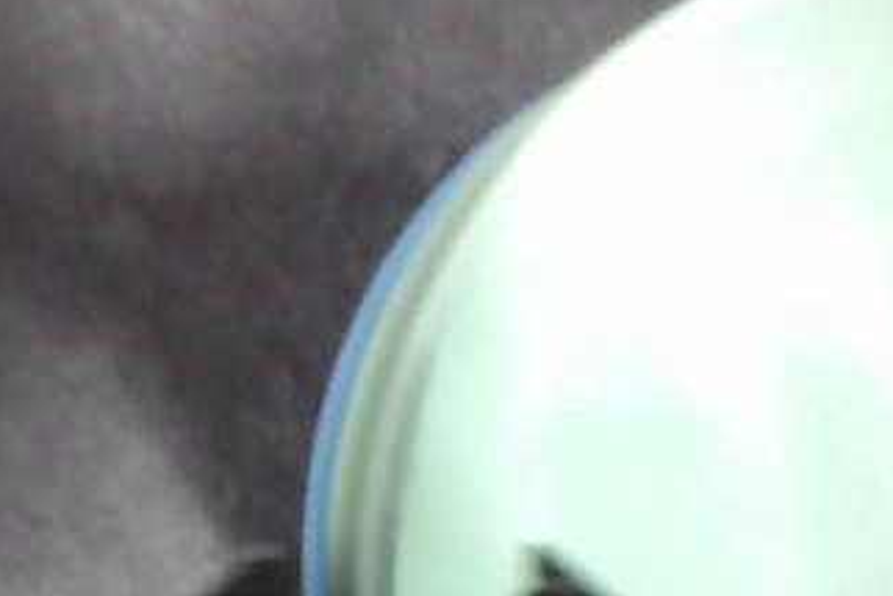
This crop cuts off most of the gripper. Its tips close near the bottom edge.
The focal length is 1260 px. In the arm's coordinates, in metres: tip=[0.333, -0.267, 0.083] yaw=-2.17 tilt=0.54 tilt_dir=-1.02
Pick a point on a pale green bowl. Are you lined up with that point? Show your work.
Pale green bowl: pixel (844, 320)
Where the gripper would land: (403, 588)
Offset right in the image ≈ 0.082 m
Offset up in the image ≈ 0.038 m
Image right, in the arm's axes = (cos(yaw), sin(yaw)) = (cos(-2.17), sin(-2.17)) = (-0.564, -0.826)
Image up, in the arm's axes = (-sin(yaw), cos(yaw)) = (0.826, -0.564)
Move = offset right · image right + offset up · image up = 0.082 · (-0.564, -0.826) + 0.038 · (0.826, -0.564) = (-0.015, -0.089) m
New position = tip + move = (0.333, -0.267) + (-0.015, -0.089) = (0.318, -0.356) m
Distance to move = √((-0.015)² + (-0.089)²) = 0.090 m
Lined up (within 0.02 m)? 0.090 ≥ 0.02, so no
